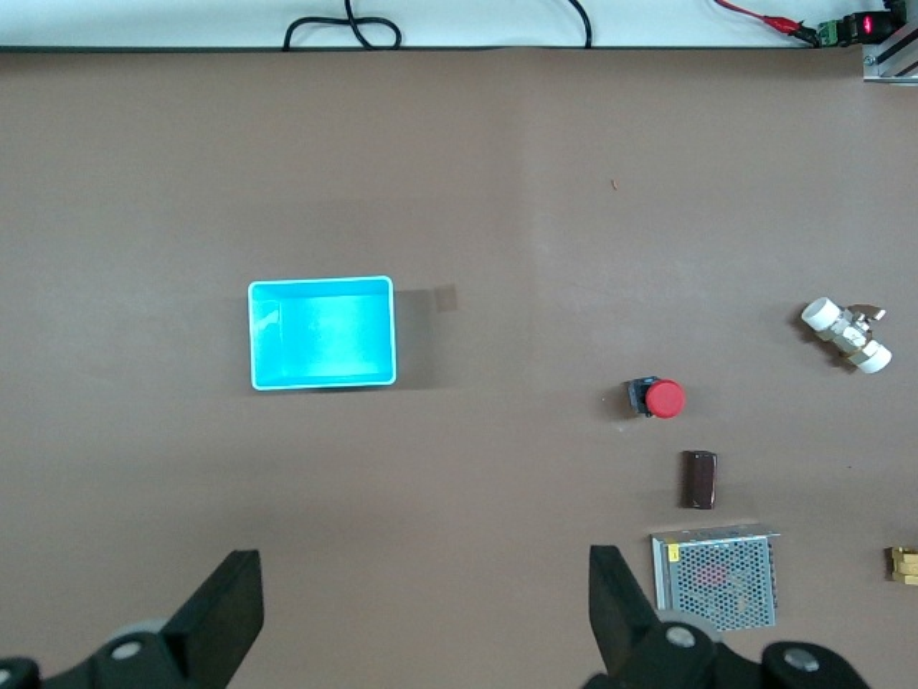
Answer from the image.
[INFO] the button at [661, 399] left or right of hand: right
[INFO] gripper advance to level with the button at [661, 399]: 386 mm
